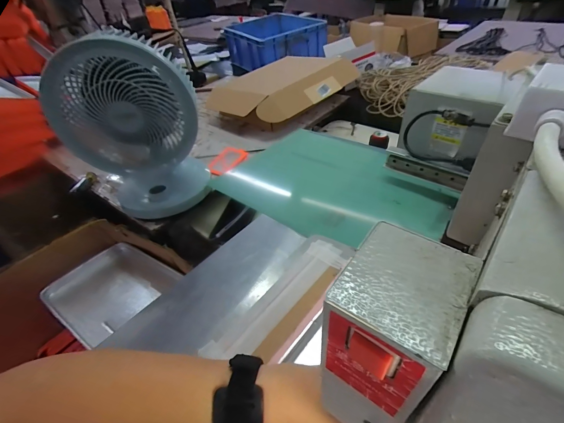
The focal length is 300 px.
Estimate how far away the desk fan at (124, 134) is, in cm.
55.3
